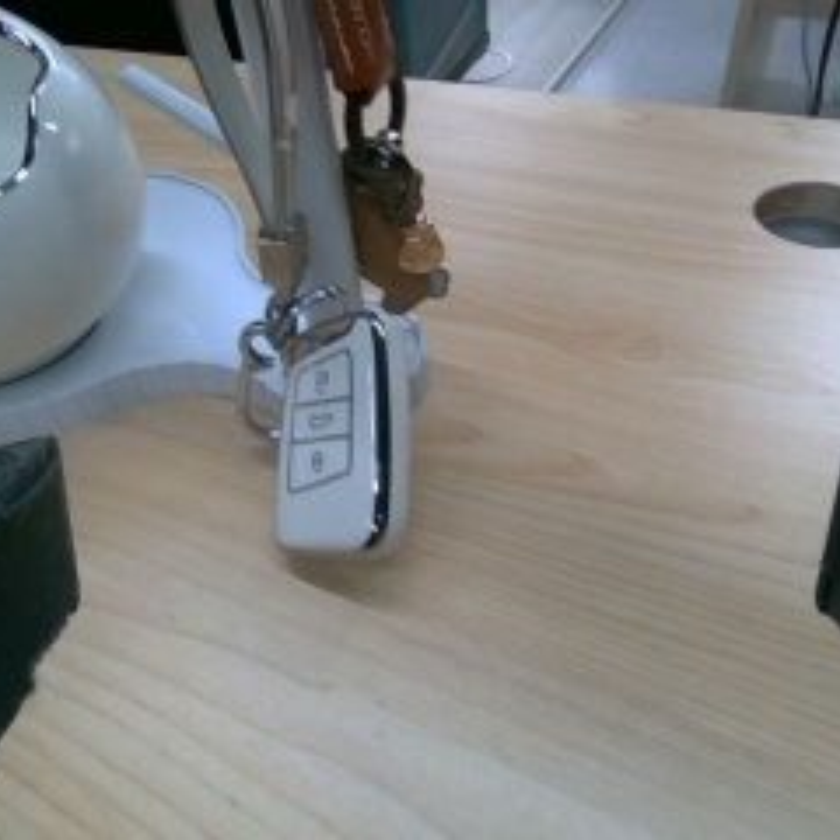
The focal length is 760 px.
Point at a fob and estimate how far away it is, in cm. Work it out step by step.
Pixel: (344, 400)
Endpoints: (280, 431), (409, 438)
Span in the image = sqrt((409 - 280)^2 + (438 - 431)^2) = 129 px
Actual span ≈ 3.9 cm
Distance from the camera = focal length * actual span / span in the image = 760 * 3.9 / 129 = 23.0 cm
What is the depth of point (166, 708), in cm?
19.2
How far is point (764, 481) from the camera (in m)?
0.217
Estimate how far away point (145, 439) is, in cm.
26.1
